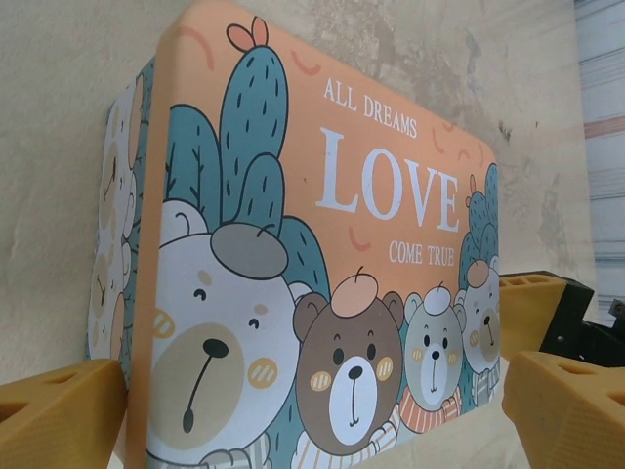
the tin at (322, 244) distance from lens: 11.1 cm
true distance the tin at (322, 244) to the spot at (47, 207): 9.6 cm
farther of the spot at (537, 243) and the spot at (501, 406): the spot at (537, 243)
the spot at (47, 207) vs the spot at (505, 37) nearer camera: the spot at (47, 207)
